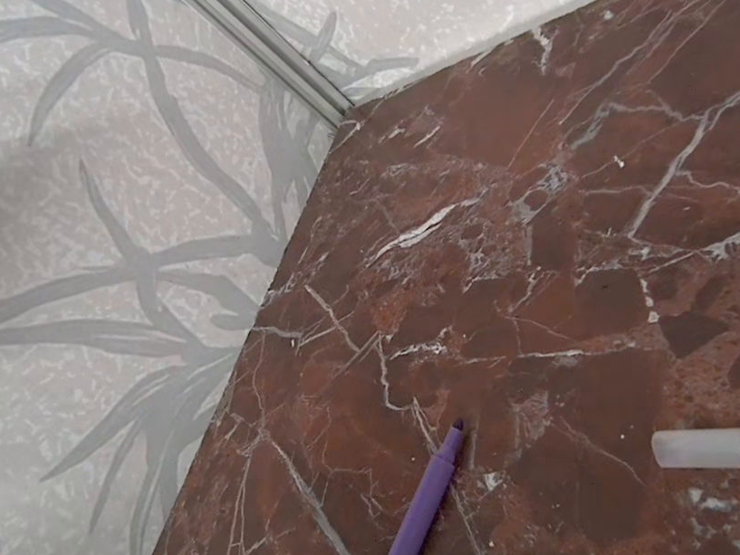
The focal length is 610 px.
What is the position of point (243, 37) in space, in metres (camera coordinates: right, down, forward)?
(-0.152, -0.263, 0.726)

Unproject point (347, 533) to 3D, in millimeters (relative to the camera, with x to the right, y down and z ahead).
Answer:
(-17, 164, 409)

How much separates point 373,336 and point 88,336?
323 millimetres

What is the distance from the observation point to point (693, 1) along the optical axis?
419 mm

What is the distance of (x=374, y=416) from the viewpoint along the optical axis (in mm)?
450

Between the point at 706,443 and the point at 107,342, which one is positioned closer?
the point at 706,443

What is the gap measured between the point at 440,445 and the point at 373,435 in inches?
3.10

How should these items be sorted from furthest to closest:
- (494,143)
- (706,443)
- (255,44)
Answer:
1. (255,44)
2. (494,143)
3. (706,443)

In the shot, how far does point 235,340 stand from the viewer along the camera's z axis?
0.724 meters

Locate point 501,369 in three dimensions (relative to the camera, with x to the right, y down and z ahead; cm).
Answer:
(8.0, 5.5, 38.3)

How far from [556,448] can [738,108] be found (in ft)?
0.672

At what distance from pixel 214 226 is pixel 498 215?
1.242 feet

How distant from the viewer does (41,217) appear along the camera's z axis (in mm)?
601

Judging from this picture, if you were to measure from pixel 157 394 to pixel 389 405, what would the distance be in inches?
13.22

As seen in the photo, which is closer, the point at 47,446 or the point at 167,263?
the point at 47,446

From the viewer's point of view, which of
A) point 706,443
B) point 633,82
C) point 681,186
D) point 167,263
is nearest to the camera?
point 706,443

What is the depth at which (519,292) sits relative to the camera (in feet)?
1.325

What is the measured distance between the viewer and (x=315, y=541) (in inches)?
16.83

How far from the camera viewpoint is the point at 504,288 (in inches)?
16.41

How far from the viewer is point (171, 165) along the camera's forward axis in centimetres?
68.4

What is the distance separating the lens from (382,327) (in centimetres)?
49.6

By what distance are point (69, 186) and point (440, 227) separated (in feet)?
1.268

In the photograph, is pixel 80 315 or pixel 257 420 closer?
pixel 257 420
